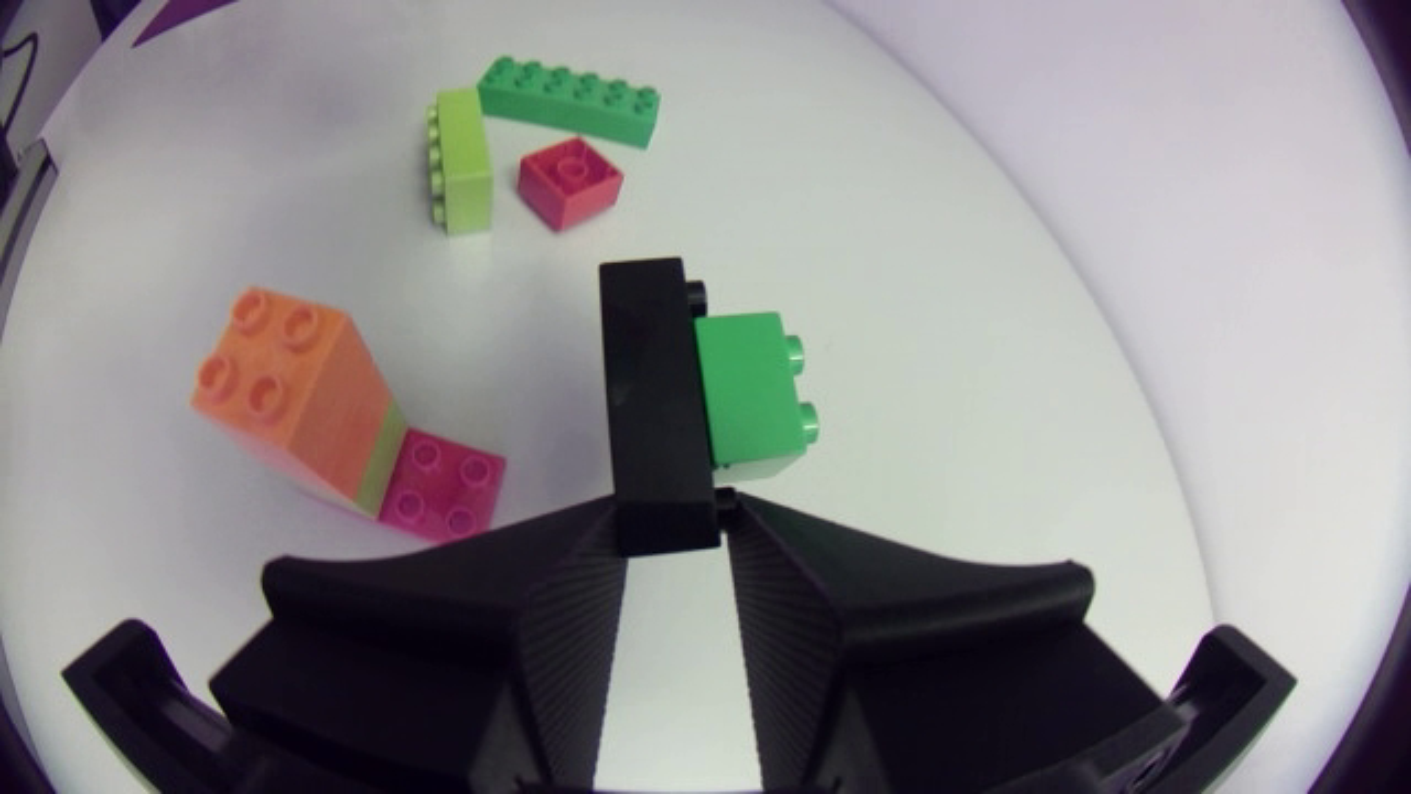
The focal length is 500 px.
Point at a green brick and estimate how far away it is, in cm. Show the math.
Position in the image: (755, 398)
Opposite edges: (747, 314), (768, 460)
Apparent size = √((768 − 747)² + (460 − 314)²) = 148 px
Physical size ≈ 3.6 cm
Distance from the camera = focal length × physical size ÷ apparent size = 500 × 3.6 ÷ 148 = 12.2 cm
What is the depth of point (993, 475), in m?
0.224
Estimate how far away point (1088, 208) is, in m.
0.389
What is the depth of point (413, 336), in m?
0.159
